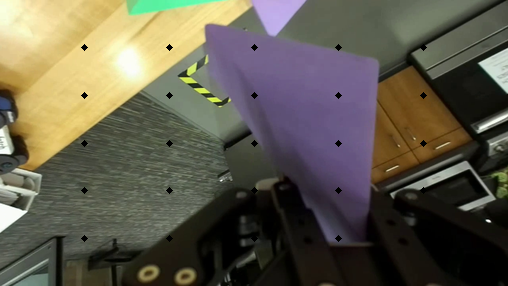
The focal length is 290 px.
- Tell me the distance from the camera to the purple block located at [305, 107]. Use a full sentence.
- From the lens, the purple block located at [305, 107] is about 113mm away.
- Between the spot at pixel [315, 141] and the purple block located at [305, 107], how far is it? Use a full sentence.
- The vector from the purple block located at [305, 107] to the spot at pixel [315, 141] has a length of 14mm.
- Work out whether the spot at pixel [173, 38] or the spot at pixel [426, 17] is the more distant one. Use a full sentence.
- Of the spot at pixel [173, 38] and the spot at pixel [426, 17], the more distant from the viewpoint is the spot at pixel [426, 17].
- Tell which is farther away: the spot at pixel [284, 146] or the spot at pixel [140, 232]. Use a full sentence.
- Of the spot at pixel [284, 146] and the spot at pixel [140, 232], the one farther from the camera is the spot at pixel [140, 232].
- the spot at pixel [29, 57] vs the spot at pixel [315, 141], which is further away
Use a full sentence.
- Between the spot at pixel [315, 141] and the spot at pixel [29, 57], the one that lies farther from the camera is the spot at pixel [29, 57].
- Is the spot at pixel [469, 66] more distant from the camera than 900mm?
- Yes.
